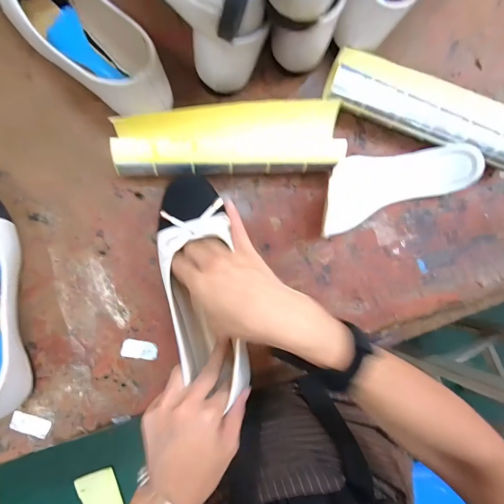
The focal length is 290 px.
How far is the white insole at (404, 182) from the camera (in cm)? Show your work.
Edges: (323, 218), (484, 159)
Actual span ≈ 20.5 cm
Apparent span = √((484 − 323)² + (218 − 159)²) = 171 px
Depth = focal length × actual span ÷ apparent span = 290 × 20.5 ÷ 171 = 34.8 cm
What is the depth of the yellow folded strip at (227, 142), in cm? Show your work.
Edges: (109, 148), (345, 139)
Actual span ≈ 26.5 cm
Apparent span = √((345 − 109)² + (148 − 139)²) = 236 px
Depth = focal length × actual span ÷ apparent span = 290 × 26.5 ÷ 236 = 32.6 cm
